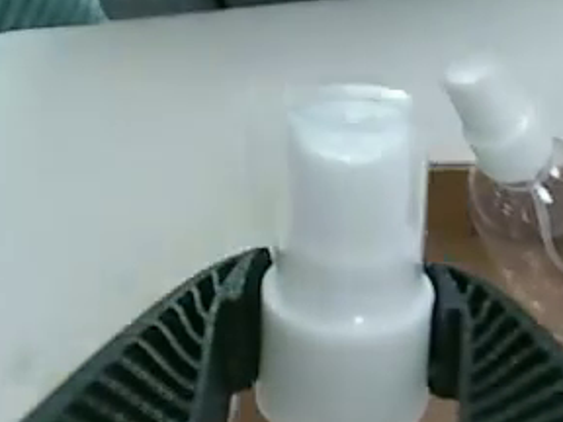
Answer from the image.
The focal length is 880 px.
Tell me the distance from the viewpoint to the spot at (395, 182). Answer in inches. Maybe 4.6 inches.
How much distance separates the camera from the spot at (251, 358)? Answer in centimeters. About 12.9 centimeters.
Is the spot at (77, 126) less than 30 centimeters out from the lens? No.
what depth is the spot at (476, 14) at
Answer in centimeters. Estimated at 42.5 centimeters.
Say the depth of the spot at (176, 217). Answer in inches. Around 17.2 inches.
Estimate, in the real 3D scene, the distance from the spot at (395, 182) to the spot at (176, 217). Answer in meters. ~0.327 meters
